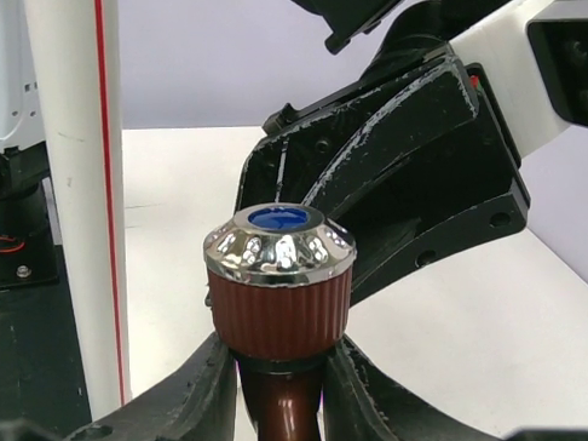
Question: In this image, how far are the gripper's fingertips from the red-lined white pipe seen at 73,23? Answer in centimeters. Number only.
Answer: 10.8

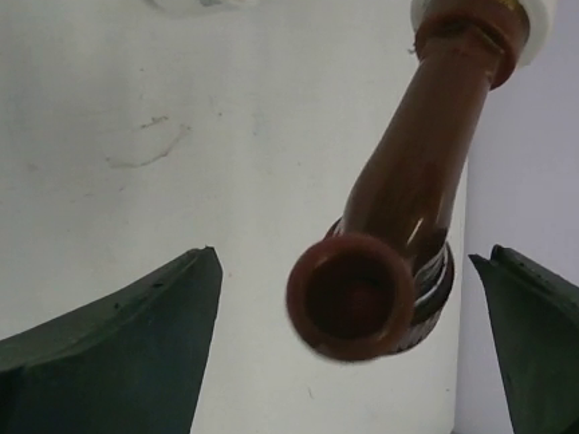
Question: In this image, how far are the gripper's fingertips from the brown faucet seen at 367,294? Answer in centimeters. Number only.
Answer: 5.2

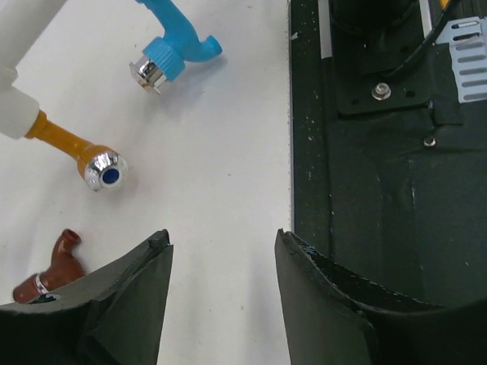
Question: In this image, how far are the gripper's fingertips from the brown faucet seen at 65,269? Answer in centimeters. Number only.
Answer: 23.1

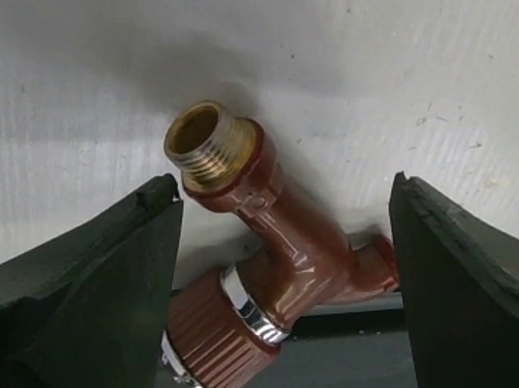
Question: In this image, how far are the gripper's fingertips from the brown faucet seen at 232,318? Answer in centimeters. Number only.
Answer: 5.5

